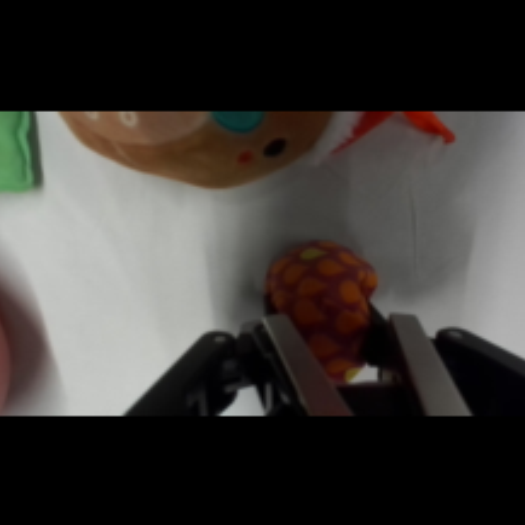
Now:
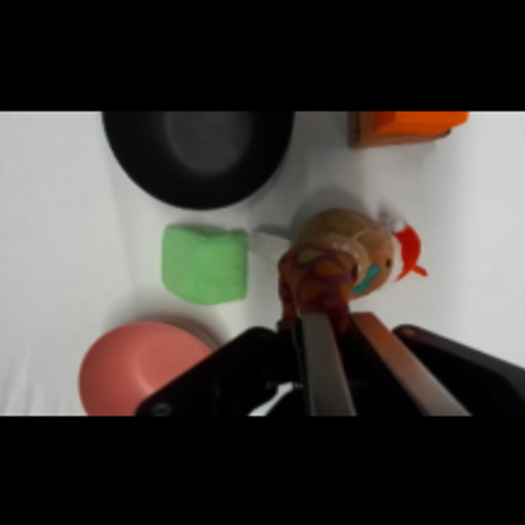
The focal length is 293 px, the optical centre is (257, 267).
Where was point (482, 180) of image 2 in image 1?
out of view
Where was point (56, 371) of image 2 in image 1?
out of view
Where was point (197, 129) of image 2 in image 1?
out of view
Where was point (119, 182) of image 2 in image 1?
out of view
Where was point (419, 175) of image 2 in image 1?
out of view
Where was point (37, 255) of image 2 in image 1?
out of view
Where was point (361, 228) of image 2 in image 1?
out of view
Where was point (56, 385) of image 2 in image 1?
out of view
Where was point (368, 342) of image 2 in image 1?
on the gripper
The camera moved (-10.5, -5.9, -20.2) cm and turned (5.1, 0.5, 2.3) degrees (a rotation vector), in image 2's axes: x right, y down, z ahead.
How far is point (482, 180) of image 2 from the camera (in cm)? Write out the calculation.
In image 1: out of view, so can't triangulate
Depth by eye ≈ 32.2 cm
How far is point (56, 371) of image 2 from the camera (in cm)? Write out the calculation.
In image 1: out of view, so can't triangulate
Depth by eye ≈ 39.7 cm
